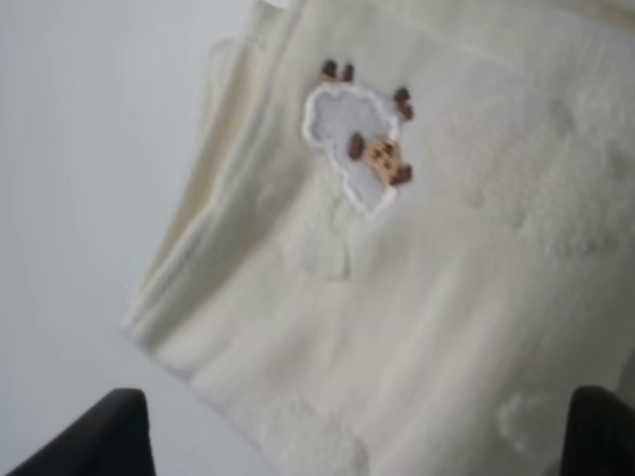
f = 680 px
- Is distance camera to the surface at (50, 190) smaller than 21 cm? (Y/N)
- N
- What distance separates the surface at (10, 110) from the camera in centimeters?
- 40.8 cm
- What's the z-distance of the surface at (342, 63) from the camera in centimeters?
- 16.6 cm
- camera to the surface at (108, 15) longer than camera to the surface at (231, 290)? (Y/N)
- Y
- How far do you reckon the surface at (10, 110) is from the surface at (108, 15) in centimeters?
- 12.0 cm
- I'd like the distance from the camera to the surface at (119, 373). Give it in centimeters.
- 32.7 cm
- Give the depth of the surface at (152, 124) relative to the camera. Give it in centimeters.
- 30.3 cm
